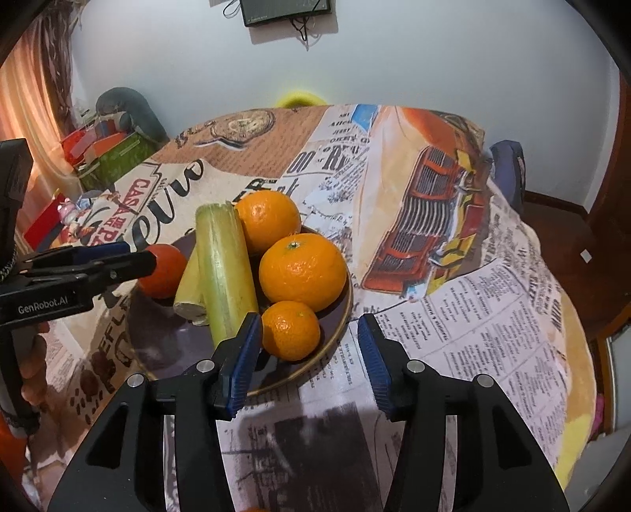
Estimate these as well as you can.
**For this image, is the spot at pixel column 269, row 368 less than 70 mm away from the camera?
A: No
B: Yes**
A

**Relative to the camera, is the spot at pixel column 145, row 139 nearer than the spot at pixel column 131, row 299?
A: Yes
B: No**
B

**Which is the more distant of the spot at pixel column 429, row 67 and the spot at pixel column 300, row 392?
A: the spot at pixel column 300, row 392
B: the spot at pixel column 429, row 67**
B

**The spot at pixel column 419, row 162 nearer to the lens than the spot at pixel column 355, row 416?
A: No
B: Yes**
A

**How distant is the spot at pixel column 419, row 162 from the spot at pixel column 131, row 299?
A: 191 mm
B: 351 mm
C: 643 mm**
B

